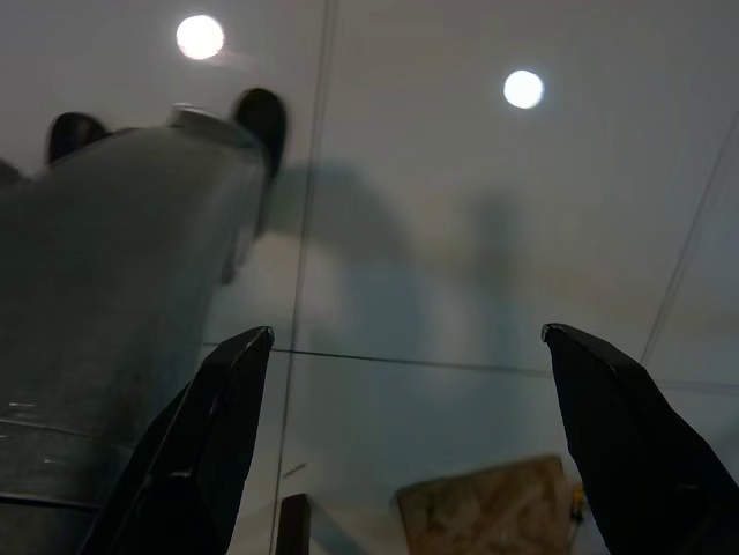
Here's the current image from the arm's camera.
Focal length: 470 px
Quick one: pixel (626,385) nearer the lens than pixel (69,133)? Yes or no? yes
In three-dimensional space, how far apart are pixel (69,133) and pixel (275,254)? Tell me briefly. Close to 27 cm.
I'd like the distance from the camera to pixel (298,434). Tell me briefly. Depth: 69 cm.
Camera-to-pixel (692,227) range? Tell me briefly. It's about 67 cm away.
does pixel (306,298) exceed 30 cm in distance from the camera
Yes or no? yes
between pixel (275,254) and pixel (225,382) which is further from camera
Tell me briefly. That's pixel (275,254).
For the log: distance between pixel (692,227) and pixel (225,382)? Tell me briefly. ~76 cm
